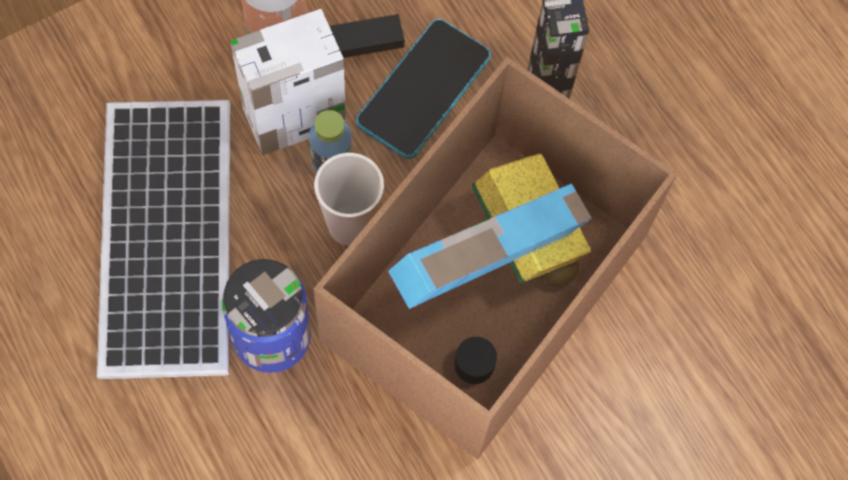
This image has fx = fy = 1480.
The block at <369, 35> lies at roughly 1.61 m from the camera.
The distance from the camera to the bottle at <328, 138> is 1.49 m.
Looking through the camera, the spot at <612, 385> is about 1.50 m away.
The distance between the lens and the box at <289, 79> is 1.44 m.
